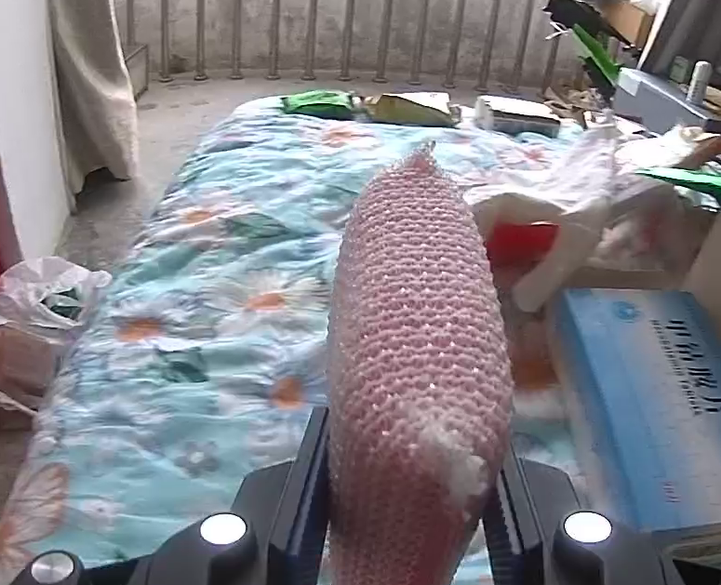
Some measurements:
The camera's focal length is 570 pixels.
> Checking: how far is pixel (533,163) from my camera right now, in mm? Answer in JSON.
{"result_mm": 445}
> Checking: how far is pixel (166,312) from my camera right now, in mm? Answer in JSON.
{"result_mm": 277}
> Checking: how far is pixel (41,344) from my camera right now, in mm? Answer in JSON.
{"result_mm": 817}
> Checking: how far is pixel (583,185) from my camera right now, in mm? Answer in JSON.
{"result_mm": 293}
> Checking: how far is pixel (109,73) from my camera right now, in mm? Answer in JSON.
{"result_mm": 1253}
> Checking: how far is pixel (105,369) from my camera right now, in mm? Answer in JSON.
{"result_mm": 244}
